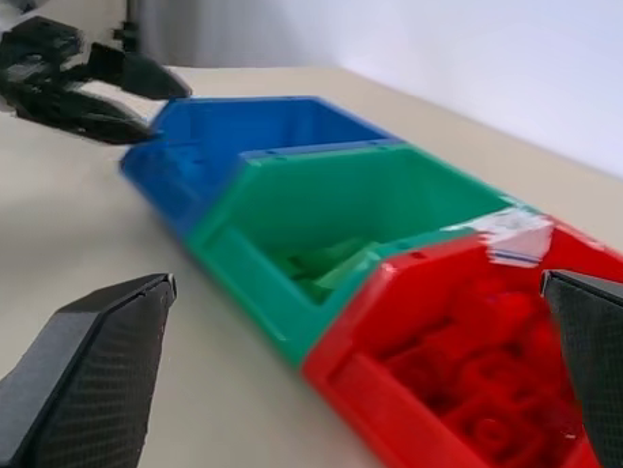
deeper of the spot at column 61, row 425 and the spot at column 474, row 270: spot at column 474, row 270
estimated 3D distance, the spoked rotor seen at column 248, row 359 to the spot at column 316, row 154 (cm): No spoked rotor in view.
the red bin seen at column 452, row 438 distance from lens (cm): 20
